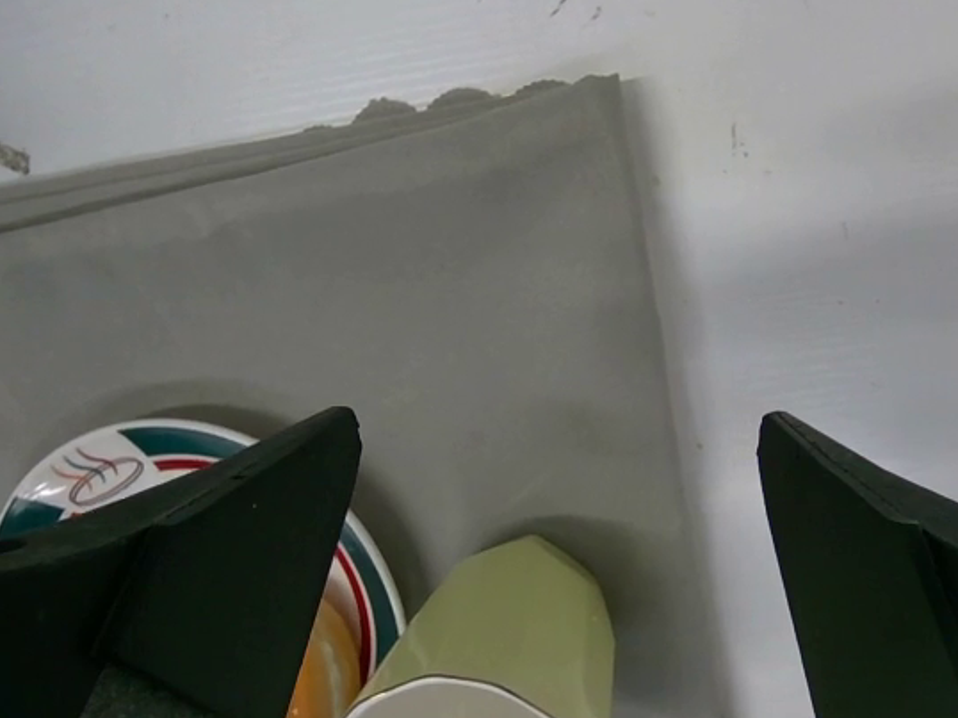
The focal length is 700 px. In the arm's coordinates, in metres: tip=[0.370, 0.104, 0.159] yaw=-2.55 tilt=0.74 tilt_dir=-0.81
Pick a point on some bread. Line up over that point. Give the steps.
Bread: at (326, 688)
Spot straight below the gripper: (617, 339)
Error right in the picture: about -0.128 m
Error up in the picture: about -0.161 m
Picture right, in the arm's axes = (cos(yaw), sin(yaw)) = (cos(-2.55), sin(-2.55)) = (-0.830, -0.558)
Picture up, in the arm's axes = (-sin(yaw), cos(yaw)) = (0.558, -0.830)
Move = error right * picture right + error up * picture up = -0.128 * (-0.830, -0.558) + (-0.161) * (0.558, -0.830) = (0.016, 0.205) m
Goal = tip + move = (0.370, 0.104) + (0.016, 0.205) = (0.386, 0.309) m
Distance to move = sqrt(0.016^2 + 0.205^2) = 0.206 m
Lined up before moving (within 0.02 m)? 0.206 >= 0.02, so no
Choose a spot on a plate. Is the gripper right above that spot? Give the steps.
Plate: at (116, 462)
Spot straight below the gripper: (617, 339)
Error right in the picture: about -0.219 m
Error up in the picture: about -0.059 m
Picture right, in the arm's axes = (cos(yaw), sin(yaw)) = (cos(-2.55), sin(-2.55)) = (-0.830, -0.558)
Picture up, in the arm's axes = (-sin(yaw), cos(yaw)) = (0.558, -0.830)
Move = error right * picture right + error up * picture up = -0.219 * (-0.830, -0.558) + (-0.059) * (0.558, -0.830) = (0.149, 0.171) m
Goal = tip + move = (0.370, 0.104) + (0.149, 0.171) = (0.519, 0.275) m
Distance to move = sqrt(0.149^2 + 0.171^2) = 0.227 m
Lined up (within 0.02 m)? 0.227 >= 0.02, so no
